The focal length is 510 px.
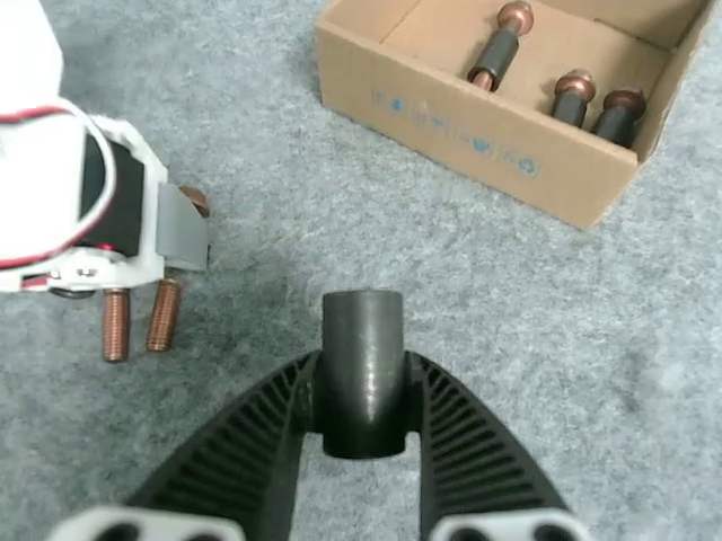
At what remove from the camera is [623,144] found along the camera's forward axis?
0.243 meters

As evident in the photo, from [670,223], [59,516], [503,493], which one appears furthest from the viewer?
[670,223]

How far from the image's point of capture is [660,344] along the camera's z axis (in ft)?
0.695

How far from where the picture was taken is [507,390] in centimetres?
20.1

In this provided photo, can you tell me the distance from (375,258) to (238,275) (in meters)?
0.060

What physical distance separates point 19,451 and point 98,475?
0.032 metres

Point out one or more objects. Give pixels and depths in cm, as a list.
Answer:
- upright black sleeve [361, 372]: 11.0 cm

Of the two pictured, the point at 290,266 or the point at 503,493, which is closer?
the point at 503,493

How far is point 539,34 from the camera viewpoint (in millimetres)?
299

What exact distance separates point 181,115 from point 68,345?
12.8 centimetres

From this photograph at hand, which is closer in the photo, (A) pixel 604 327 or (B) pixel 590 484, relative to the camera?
(B) pixel 590 484

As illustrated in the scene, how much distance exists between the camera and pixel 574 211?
230mm

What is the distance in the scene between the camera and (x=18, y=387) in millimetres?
198

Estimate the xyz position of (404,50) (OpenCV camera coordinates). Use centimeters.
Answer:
(1.7, -12.5, 29.0)

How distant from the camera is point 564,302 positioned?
8.64 inches

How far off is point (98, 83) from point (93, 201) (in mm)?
171

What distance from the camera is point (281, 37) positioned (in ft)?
0.969

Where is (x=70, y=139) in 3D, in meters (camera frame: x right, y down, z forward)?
(-0.083, -0.036, 0.139)
